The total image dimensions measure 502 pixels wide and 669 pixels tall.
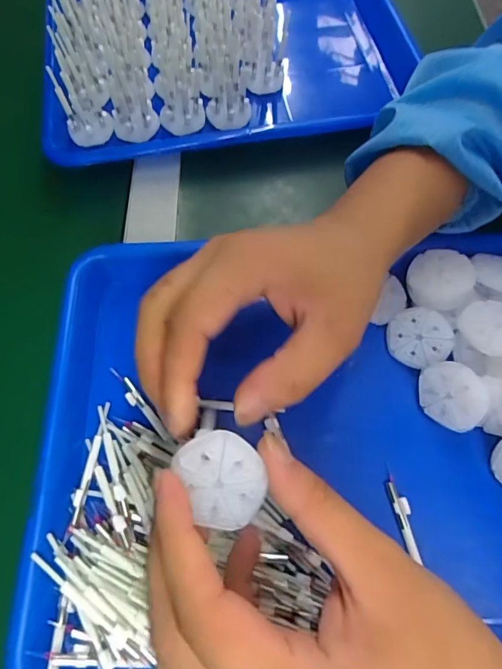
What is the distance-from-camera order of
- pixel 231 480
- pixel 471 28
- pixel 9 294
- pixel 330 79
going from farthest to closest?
pixel 471 28, pixel 9 294, pixel 330 79, pixel 231 480

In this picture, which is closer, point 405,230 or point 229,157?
point 405,230

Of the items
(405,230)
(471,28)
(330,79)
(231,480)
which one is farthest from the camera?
(471,28)

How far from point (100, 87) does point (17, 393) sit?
56.1 centimetres

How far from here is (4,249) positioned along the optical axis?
70.5 centimetres

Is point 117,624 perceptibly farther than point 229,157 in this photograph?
No

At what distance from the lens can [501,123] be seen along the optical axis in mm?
285

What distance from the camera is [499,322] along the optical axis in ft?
0.954

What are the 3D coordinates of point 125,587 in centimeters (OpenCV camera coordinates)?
(-6.4, 12.3, 24.9)

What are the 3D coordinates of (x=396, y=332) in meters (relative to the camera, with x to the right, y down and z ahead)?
(0.093, -0.005, 0.311)

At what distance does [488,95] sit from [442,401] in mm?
193

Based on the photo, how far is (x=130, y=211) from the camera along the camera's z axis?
0.365 m

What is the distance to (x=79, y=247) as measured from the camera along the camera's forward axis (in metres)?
0.753

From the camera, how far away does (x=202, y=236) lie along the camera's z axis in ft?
1.135

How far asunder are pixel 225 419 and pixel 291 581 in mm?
88

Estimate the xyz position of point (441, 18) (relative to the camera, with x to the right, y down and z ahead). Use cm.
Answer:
(36.2, -60.4, 81.7)

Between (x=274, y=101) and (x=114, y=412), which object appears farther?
(x=274, y=101)

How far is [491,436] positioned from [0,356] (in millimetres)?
715

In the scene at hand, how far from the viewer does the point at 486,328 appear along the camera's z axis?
0.291m

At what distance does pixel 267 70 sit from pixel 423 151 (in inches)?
7.02

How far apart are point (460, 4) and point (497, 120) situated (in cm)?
75.8

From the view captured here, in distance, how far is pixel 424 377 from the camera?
296 millimetres

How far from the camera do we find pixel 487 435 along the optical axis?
296 mm
